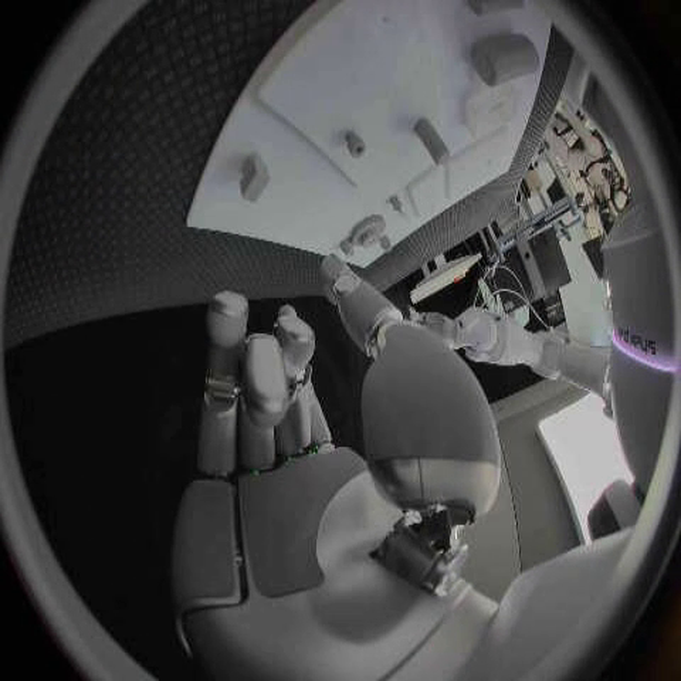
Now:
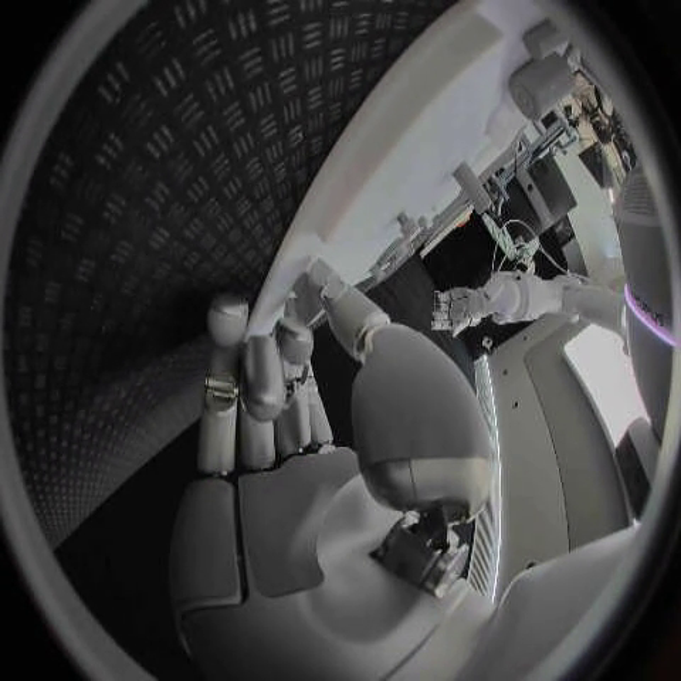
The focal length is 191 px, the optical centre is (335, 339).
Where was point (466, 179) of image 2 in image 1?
[424, 129]
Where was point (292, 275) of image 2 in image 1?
[241, 152]
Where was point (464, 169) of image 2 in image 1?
[427, 126]
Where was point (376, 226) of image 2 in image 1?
[319, 126]
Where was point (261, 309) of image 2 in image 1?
[210, 178]
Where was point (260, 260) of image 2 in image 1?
[216, 116]
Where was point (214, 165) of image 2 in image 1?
[203, 23]
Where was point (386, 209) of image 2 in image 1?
[326, 107]
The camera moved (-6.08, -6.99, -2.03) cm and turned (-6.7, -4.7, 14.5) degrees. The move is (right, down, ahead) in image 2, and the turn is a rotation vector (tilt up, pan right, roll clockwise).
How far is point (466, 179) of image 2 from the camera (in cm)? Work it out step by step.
Match in image 1: (424, 129)
Lens distortion: too large to triangulate
Depth: about 11.3 cm
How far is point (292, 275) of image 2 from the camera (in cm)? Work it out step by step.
Match in image 1: (241, 152)
Lens distortion: too large to triangulate
Depth: about 11.9 cm
